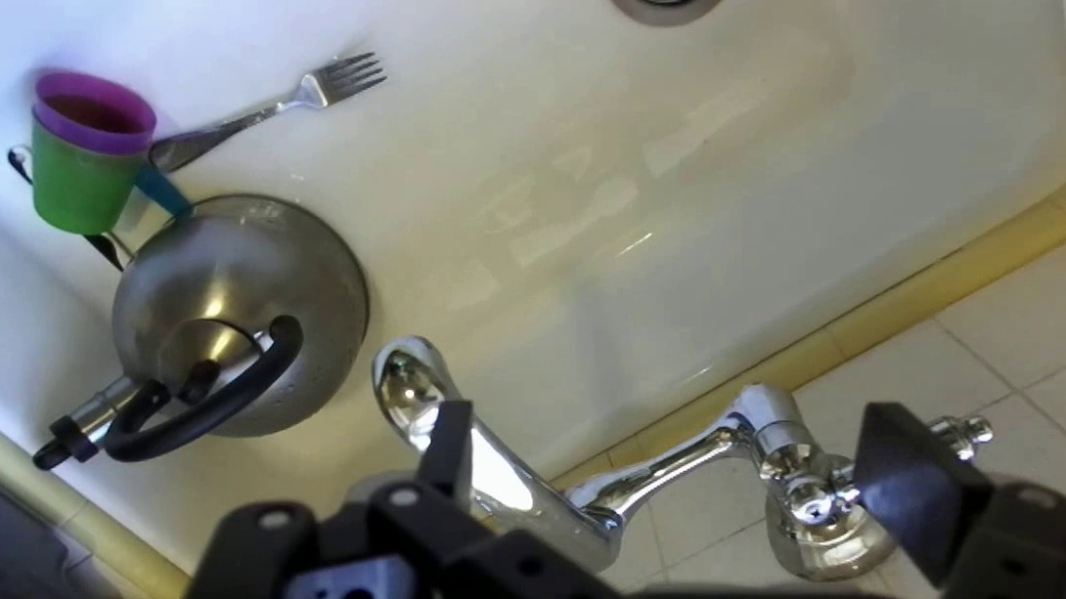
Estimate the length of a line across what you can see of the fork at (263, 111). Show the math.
Physical size ≈ 20.2 cm
Opposite edges: (150, 160), (378, 63)
Size in the image = √((378 − 150)² + (160 − 63)²) = 248 px
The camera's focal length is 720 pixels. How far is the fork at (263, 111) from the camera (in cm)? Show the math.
Distance from the camera = focal length × physical size / size in the image = 720 × 20.2 / 248 = 58.6 cm
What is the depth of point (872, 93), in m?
0.558
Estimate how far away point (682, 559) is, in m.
0.432
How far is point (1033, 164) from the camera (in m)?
0.455
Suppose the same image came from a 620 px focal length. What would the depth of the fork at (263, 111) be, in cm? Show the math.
Distance from the camera = focal length × physical size / size in the image = 620 × 20.2 / 248 = 50.5 cm
